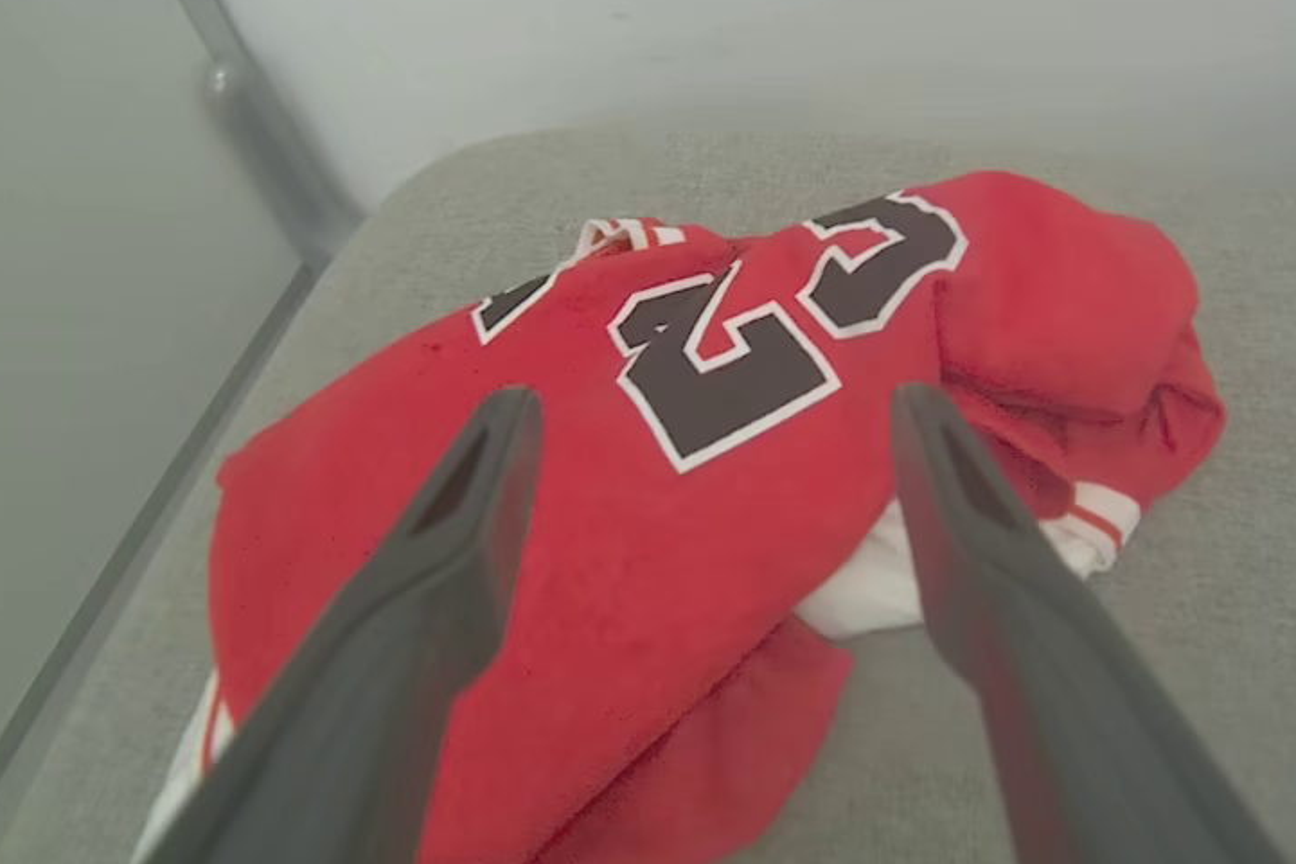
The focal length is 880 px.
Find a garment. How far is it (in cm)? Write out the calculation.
Location: (716, 354)
Edges: (530, 280), (826, 724)
Size in pixels = sqrt((826 - 530)^2 + (724 - 280)^2) = 534 px
Real size ≈ 14.4 cm
Depth = focal length * real size / size in pixels = 880 * 14.4 / 534 = 23.7 cm
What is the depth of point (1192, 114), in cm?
49.7
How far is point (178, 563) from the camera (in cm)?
26.2
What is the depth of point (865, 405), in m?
0.207
